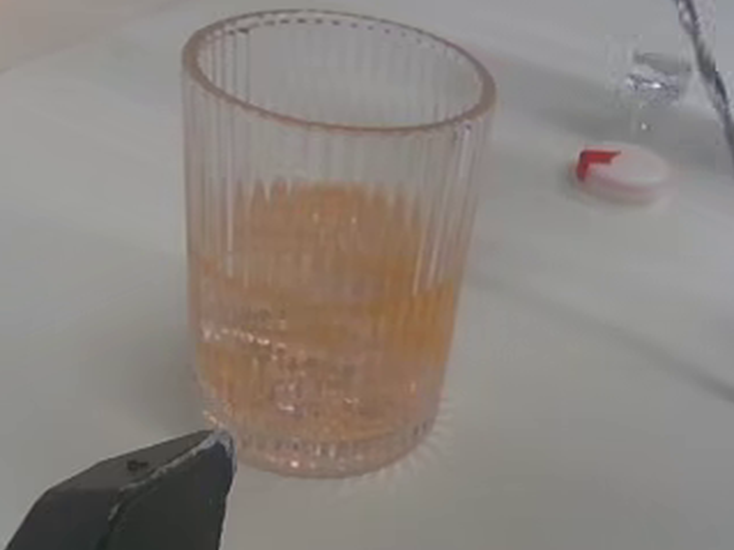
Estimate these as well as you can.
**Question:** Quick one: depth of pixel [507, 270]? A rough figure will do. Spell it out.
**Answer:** three hundred nineteen millimetres

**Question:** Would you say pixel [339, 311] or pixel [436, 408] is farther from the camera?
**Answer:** pixel [436, 408]

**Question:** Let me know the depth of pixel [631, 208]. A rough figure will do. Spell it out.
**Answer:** three hundred sixty-nine millimetres

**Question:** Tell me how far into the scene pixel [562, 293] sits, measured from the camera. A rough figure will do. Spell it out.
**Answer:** three hundred ten millimetres

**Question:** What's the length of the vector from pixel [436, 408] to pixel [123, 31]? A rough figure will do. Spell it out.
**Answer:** three hundred thirteen millimetres

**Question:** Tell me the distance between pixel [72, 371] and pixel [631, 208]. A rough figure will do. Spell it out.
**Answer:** two hundred twenty-six millimetres

